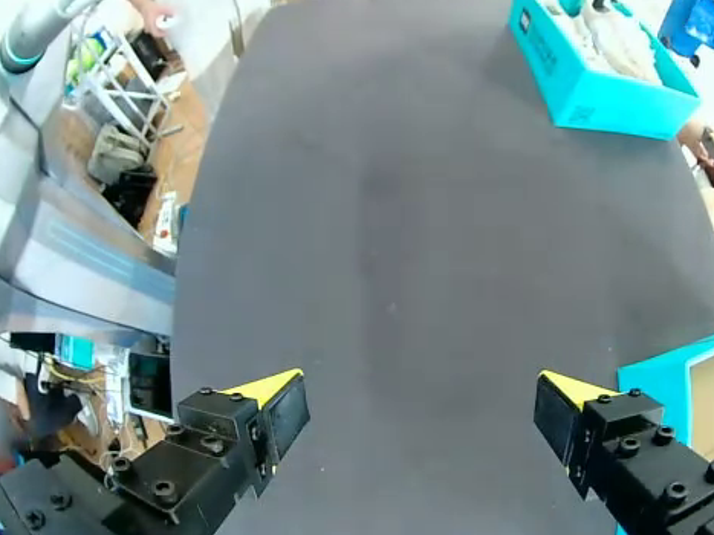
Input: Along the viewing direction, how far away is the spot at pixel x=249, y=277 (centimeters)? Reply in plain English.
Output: The distance between the lens and the spot at pixel x=249, y=277 is 44.5 centimeters.
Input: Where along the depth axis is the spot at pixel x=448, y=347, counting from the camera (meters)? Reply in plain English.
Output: The estimated depth of the spot at pixel x=448, y=347 from the camera is 0.370 meters.
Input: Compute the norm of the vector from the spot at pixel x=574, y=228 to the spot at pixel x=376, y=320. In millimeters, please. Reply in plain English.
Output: In the real scene, the spot at pixel x=574, y=228 and the spot at pixel x=376, y=320 are separated by 308 millimeters, point to point.
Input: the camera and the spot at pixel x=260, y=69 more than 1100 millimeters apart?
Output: nope
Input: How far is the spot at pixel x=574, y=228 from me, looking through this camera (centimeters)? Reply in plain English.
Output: In camera coordinates, the spot at pixel x=574, y=228 has a depth of 38.1 centimeters.
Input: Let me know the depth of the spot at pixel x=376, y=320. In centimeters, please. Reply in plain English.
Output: From where the picture was taken, the spot at pixel x=376, y=320 is about 39.6 centimeters away.
